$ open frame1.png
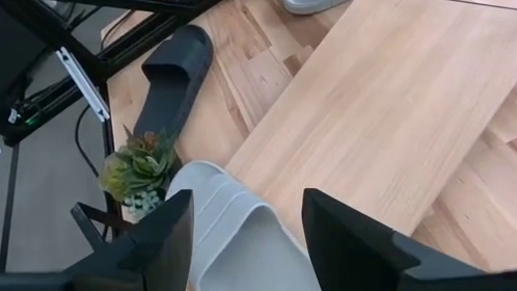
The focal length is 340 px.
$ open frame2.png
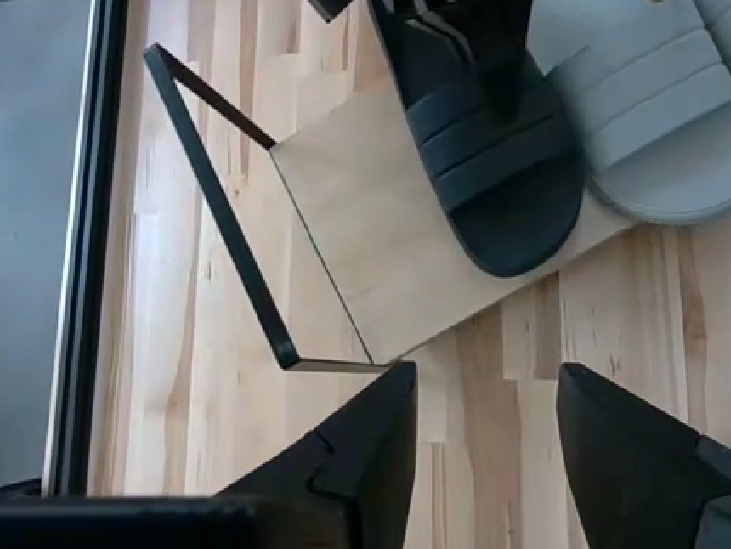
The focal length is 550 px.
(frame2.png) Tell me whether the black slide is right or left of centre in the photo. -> right
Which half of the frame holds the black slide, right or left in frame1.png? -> left
